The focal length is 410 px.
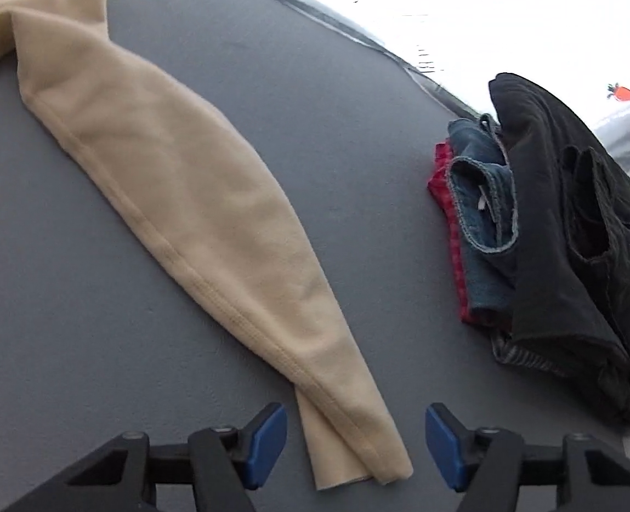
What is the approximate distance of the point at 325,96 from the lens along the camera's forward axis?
36.4 cm

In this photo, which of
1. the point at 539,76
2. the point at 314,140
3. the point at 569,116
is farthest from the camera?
the point at 539,76

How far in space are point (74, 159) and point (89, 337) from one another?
10.0 centimetres

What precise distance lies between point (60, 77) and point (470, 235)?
0.29 metres

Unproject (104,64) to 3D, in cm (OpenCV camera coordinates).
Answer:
(-11.8, -10.9, 18.8)

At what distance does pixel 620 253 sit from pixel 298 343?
24.8cm

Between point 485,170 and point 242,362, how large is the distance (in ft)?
0.76

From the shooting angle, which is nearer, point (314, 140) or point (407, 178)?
point (314, 140)

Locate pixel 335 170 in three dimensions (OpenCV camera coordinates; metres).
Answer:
(0.015, -0.064, 0.305)

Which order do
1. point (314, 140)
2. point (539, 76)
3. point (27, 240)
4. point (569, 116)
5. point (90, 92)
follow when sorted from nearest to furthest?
point (27, 240)
point (90, 92)
point (314, 140)
point (569, 116)
point (539, 76)

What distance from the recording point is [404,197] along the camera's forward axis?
1.109 ft

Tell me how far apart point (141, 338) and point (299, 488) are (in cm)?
9.6

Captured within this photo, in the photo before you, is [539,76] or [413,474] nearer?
[413,474]

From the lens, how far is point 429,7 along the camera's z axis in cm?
43.2

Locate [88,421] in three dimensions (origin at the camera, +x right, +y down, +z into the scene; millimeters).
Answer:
(-90, 60, 132)

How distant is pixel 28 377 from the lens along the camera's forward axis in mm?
127

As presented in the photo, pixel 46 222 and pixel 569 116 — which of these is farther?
pixel 569 116

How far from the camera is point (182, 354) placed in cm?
17.0

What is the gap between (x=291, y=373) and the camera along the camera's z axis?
0.18 meters

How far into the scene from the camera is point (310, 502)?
0.16 m

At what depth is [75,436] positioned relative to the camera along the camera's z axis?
4.97 inches

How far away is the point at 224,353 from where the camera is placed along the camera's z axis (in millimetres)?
181

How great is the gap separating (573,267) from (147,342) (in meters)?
0.27
